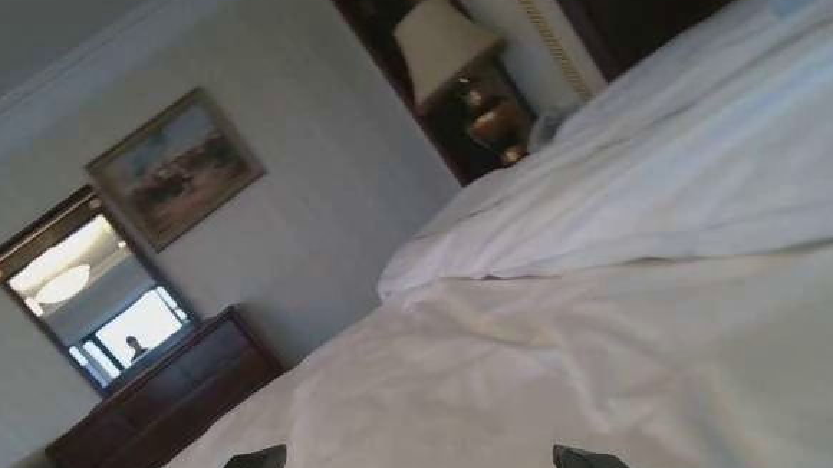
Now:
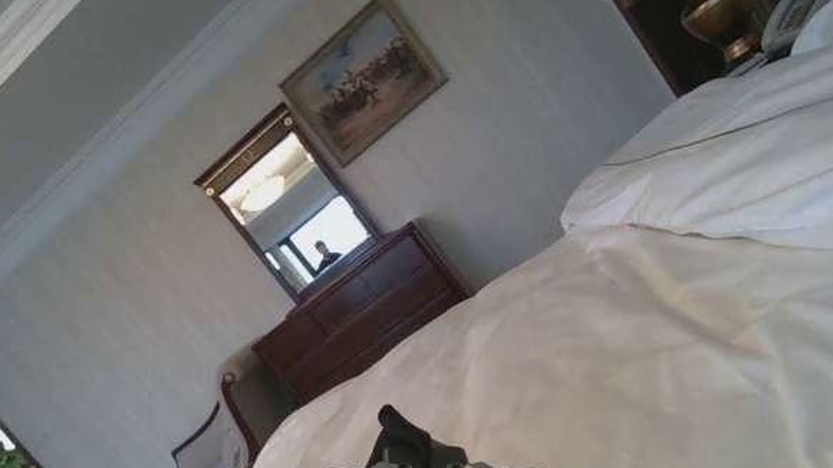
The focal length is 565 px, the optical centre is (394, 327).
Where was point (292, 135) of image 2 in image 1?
[99, 218]
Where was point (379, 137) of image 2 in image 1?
[196, 223]
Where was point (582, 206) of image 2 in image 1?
[395, 274]
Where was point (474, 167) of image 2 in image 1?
[294, 254]
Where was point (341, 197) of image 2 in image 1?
[157, 288]
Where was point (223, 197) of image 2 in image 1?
[13, 283]
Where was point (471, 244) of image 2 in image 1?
[294, 329]
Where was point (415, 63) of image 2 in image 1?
[233, 155]
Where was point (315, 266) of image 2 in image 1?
[125, 362]
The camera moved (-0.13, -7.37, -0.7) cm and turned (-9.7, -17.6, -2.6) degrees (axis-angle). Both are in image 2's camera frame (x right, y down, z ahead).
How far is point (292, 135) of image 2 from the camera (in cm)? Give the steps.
In image 1: (99, 218)
Lens distortion: small
With the camera's turn undone = (99, 218) rotated by (9.7, 17.6, 2.6) degrees = (293, 122)
Parallax in y = 122 - 135 = -13 px
Pixels from centre = 122 - 327 = -205 px
Depth = (focal length × move down - pixels from centre × move ahead) / parallax = (565 × (-7.37) - (-205) × (-0.7)) / (-13) = (-4164.05 - 143.5) / (-13) = -4307.55 / (-13) = 331.4 cm
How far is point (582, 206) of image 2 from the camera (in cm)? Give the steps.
In image 1: (395, 274)
Lens distortion: small
With the camera's turn undone = (395, 274) rotated by (9.7, 17.6, 2.6) degrees = (583, 173)
Parallax in y = 173 - 206 = -33 px
Pixels from centre = 173 - 327 = -154 px
Depth = (focal length × move down - pixels from centre × move ahead) / parallax = (565 × (-7.37) - (-154) × (-0.7)) / (-33) = (-4164.05 - 107.8) / (-33) = -4271.85 / (-33) = 129.5 cm
